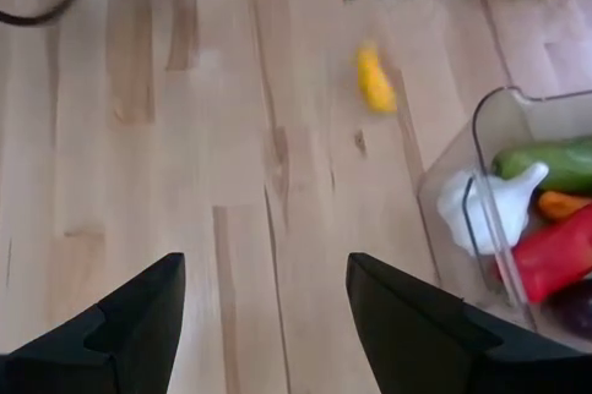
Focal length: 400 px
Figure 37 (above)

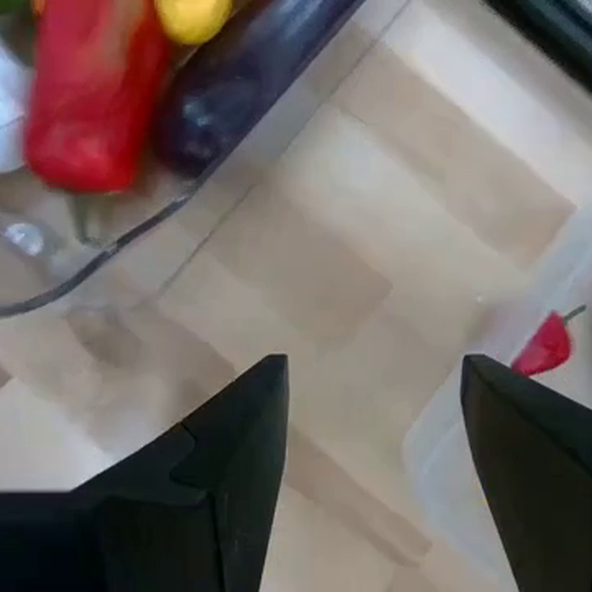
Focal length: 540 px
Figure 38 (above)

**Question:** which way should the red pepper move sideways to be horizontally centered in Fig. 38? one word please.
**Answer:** right

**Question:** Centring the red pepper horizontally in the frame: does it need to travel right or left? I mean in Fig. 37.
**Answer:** left

